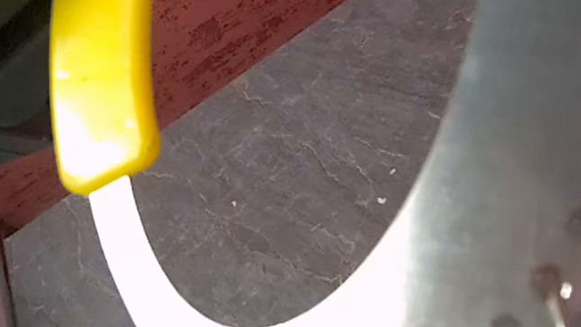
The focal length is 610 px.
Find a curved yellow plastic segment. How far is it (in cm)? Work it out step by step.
Position in the image: (100, 15)
Opposite edges: (50, 29), (151, 33)
Size in the image = √((151 - 50)² + (33 - 29)²) = 101 px
Physical size ≈ 1.7 cm
Depth = focal length × physical size / size in the image = 610 × 1.7 / 101 = 10.3 cm
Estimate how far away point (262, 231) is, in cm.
51.6
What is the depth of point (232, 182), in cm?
57.1
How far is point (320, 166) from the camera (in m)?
0.544
